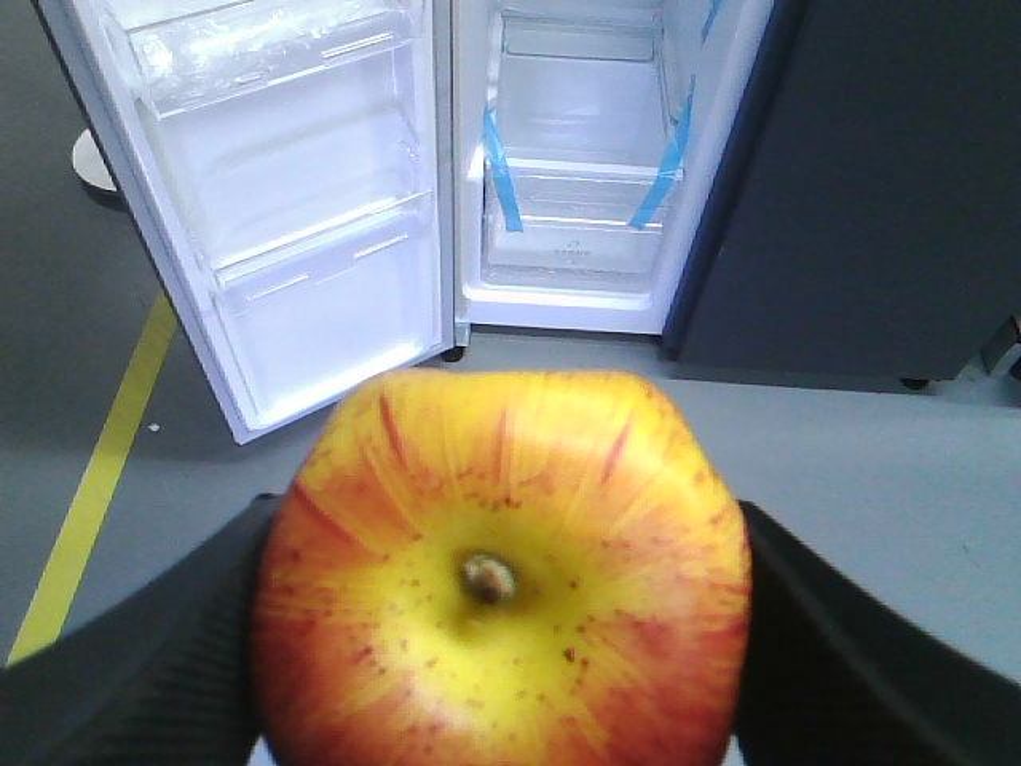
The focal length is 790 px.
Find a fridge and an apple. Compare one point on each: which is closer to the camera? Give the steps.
Fridge: pixel (359, 179), depth ~ 93.7 cm
Apple: pixel (504, 573), depth ~ 9.8 cm
Depths: 9.8 < 93.7
Closer: apple
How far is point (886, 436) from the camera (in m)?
1.312
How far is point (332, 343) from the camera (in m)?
1.149
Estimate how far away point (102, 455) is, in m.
1.233
